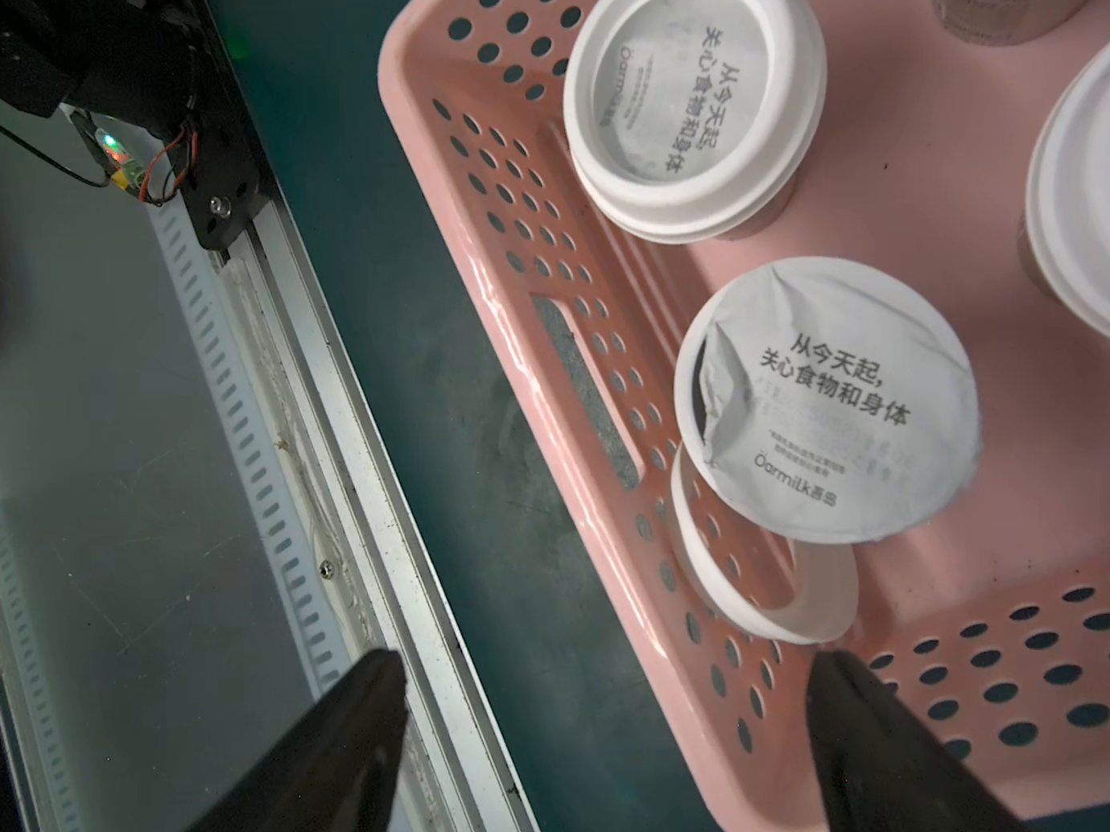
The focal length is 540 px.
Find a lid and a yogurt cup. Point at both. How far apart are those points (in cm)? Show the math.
Lid: at (828, 416), depth ≈ 13.4 cm
Yogurt cup: at (694, 94), depth ≈ 15.2 cm
Difference across the image ≈ 8.8 cm
Depth difference = 15.2 - 13.4 = 1.8 cm
Total distance = √(difference across the image² + depth difference²) = √(8.8² + 1.8²) = 9.0 cm
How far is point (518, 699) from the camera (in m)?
0.262
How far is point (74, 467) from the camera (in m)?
0.432
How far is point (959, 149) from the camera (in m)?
0.187
